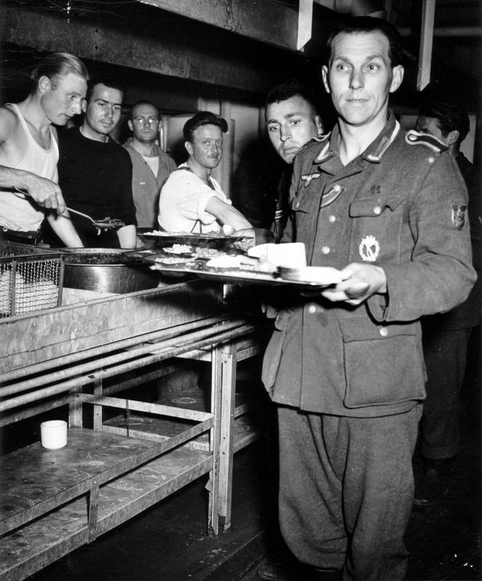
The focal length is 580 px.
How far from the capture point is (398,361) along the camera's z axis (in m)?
1.84

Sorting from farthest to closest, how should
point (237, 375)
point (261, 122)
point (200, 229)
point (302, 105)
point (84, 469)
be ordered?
point (261, 122) → point (237, 375) → point (200, 229) → point (302, 105) → point (84, 469)

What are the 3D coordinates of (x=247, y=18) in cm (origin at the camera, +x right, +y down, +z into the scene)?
(4, -158, 336)

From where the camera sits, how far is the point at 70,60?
3.12 m

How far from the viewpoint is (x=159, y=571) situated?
2.63 meters

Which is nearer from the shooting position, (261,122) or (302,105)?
(302,105)

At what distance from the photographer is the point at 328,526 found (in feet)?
6.98

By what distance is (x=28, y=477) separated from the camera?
2316mm

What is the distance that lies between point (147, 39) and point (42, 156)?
1423mm

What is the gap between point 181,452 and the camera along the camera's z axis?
2863 mm

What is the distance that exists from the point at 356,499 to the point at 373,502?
0.08 meters

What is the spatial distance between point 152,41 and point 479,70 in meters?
5.30

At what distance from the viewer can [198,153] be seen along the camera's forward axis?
3938 millimetres

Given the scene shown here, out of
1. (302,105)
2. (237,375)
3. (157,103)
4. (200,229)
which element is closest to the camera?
(302,105)

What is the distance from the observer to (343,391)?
1878 millimetres

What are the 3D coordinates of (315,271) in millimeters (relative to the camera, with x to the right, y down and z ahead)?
(199, -51, 1543)

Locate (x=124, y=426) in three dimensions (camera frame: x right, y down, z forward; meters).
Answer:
(-0.61, 0.71, 3.02)

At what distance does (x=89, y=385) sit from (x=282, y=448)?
5.49 ft

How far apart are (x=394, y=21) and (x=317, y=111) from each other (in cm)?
429

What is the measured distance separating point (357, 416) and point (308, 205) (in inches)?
29.5

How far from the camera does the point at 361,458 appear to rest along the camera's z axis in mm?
1905

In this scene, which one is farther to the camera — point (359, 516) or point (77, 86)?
point (77, 86)

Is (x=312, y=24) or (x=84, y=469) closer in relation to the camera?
(x=84, y=469)
